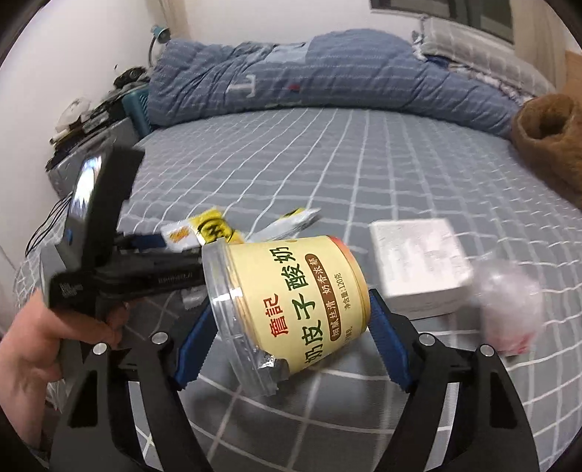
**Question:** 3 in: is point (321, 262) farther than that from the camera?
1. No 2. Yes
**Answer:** 2

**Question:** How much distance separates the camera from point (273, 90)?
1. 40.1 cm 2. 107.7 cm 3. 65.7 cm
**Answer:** 3

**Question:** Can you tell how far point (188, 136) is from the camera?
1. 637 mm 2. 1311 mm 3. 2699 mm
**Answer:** 1

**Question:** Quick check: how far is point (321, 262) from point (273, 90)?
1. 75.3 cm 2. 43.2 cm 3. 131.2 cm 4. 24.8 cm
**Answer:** 1

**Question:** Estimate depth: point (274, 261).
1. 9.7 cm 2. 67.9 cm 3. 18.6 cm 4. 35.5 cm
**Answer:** 1

